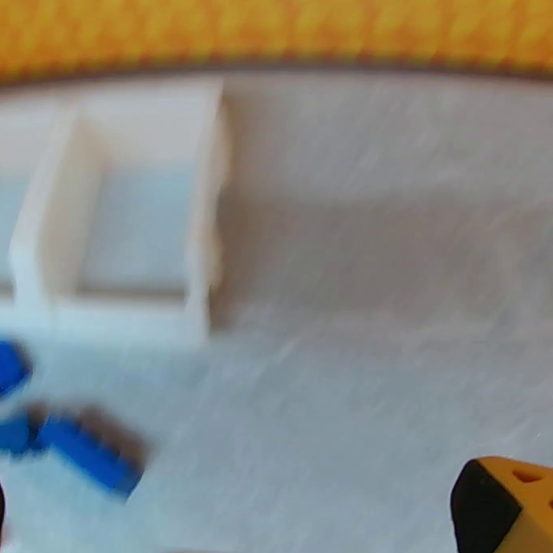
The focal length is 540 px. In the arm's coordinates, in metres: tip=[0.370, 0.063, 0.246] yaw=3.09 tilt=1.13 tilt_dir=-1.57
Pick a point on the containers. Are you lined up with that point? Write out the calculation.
Containers: pixel (49, 288)
Going straight down, the gripper lands at: (269, 536)
Gap right in the picture: about -0.140 m
Gap up in the picture: about 0.161 m
Picture right, in the arm's axes = (cos(yaw), sin(yaw)) = (cos(3.09), sin(3.09)) = (-0.999, 0.052)
Picture up, in the arm's axes = (-sin(yaw), cos(yaw)) = (-0.052, -0.999)
Move = gap right * picture right + gap up * picture up = -0.140 * (-0.999, 0.052) + 0.161 * (-0.052, -0.999) = (0.131, -0.168) m
Target = tip + move = (0.370, 0.063) + (0.131, -0.168) = (0.501, -0.105) m
Length of the move = sqrt(0.131^2 + (-0.168)^2) = 0.213 m
Lined up (within 0.02 m)? 0.213 >= 0.02, so no
